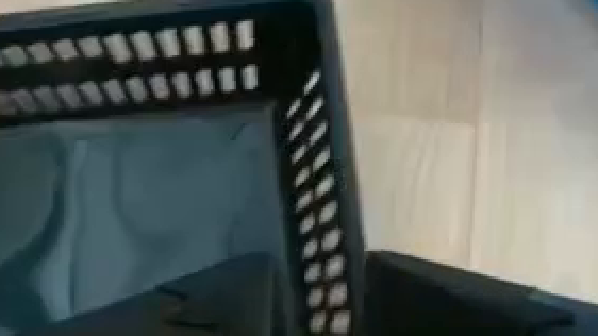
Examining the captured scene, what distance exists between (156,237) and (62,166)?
0.037 m

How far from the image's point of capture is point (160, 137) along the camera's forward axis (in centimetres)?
21.1

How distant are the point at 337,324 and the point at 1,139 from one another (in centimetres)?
11.8

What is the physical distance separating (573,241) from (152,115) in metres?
0.133

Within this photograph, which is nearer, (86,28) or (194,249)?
(86,28)

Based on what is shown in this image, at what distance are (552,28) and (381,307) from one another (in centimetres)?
15.3

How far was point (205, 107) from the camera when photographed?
0.213 meters

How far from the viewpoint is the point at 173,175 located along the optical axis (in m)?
0.209

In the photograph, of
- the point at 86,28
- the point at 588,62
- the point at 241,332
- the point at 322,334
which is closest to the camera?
the point at 241,332

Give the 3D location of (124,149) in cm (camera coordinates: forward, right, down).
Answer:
(21.0, -5.4, -0.6)

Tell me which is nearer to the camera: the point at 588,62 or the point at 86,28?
the point at 86,28

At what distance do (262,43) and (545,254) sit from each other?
0.104 metres

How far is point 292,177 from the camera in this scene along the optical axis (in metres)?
0.207

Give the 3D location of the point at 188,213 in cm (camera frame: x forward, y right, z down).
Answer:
(20.7, -3.4, 1.4)

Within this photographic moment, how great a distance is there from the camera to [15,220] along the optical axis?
0.672ft

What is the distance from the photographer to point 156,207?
20.7 cm

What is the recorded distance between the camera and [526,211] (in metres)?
0.211

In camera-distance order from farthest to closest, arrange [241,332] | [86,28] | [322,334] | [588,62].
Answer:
[588,62], [322,334], [86,28], [241,332]

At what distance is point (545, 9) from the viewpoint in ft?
0.732

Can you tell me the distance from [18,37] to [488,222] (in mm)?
142

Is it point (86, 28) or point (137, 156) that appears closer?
point (86, 28)

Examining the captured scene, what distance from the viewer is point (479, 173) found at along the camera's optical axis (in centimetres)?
21.3

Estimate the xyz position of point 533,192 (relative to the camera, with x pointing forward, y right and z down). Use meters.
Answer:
(0.212, 0.070, 0.007)
